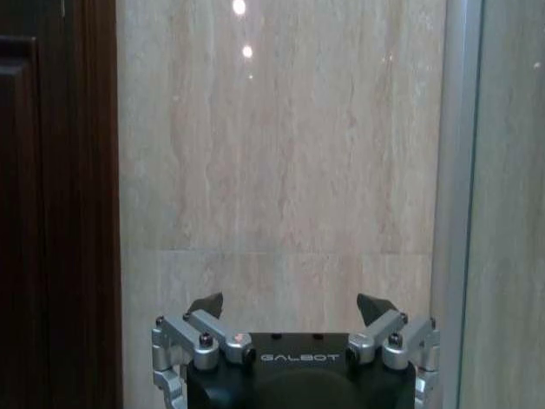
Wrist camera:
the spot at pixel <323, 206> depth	44.8 cm
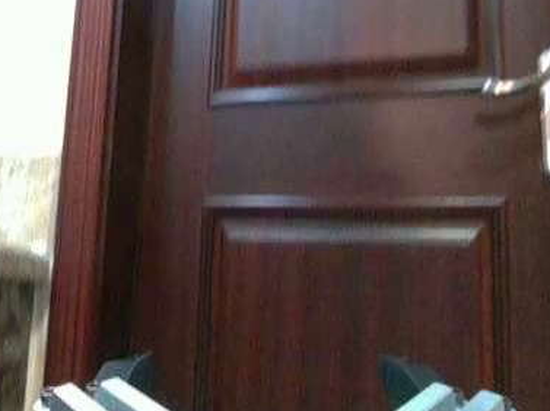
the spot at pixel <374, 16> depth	76.3 cm
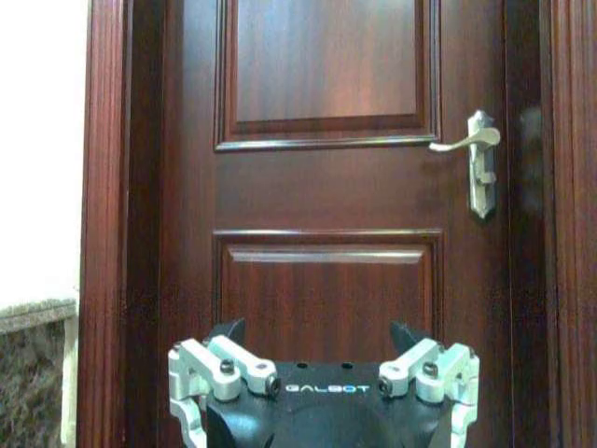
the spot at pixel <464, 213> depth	56.3 cm
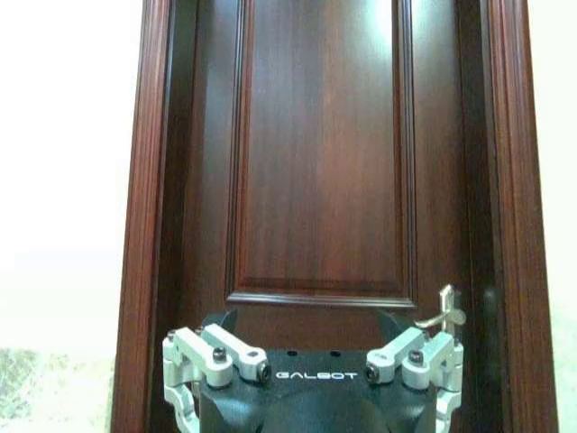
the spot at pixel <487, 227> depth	59.3 cm
